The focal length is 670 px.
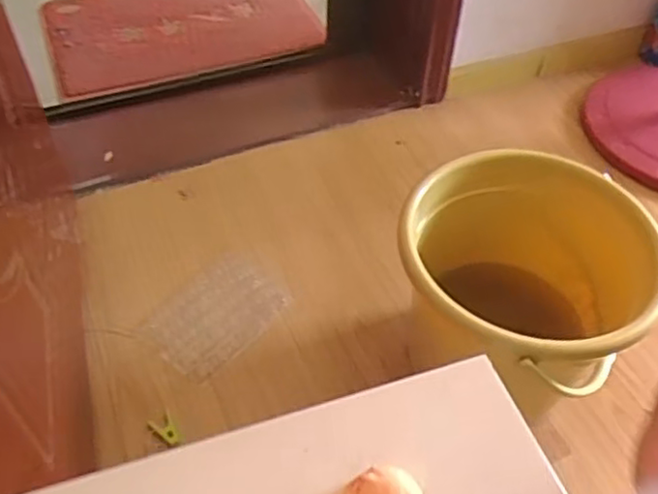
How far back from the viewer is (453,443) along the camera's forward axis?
18.98 inches

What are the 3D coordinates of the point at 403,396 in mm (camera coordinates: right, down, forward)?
(57, 114, 507)

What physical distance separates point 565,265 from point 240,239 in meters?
0.56

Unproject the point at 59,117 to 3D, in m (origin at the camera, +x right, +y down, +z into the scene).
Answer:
(-0.548, -0.263, 1.361)

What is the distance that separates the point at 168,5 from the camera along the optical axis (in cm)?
164.2

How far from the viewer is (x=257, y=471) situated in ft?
1.54

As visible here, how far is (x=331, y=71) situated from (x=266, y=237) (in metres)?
0.56

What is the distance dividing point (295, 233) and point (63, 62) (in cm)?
67.7

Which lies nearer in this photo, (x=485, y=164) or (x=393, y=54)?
(x=485, y=164)

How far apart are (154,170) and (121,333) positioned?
420mm

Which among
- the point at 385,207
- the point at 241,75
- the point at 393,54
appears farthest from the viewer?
the point at 393,54

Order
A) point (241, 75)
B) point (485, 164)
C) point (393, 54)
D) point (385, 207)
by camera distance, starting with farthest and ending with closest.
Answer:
point (393, 54), point (241, 75), point (385, 207), point (485, 164)

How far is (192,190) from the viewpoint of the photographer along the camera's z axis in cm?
127.4

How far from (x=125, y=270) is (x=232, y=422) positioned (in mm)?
329

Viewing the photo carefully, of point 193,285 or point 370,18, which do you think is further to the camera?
point 370,18

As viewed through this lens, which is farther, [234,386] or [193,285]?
[193,285]

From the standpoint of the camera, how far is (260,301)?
3.740 feet

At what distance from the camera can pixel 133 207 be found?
1212mm

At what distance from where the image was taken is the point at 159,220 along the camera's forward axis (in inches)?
47.40

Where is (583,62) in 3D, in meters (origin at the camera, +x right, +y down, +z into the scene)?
(0.618, -0.449, 1.619)

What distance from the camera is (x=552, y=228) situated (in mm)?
1042

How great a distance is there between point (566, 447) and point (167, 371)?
607mm

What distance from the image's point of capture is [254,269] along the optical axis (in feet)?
3.89
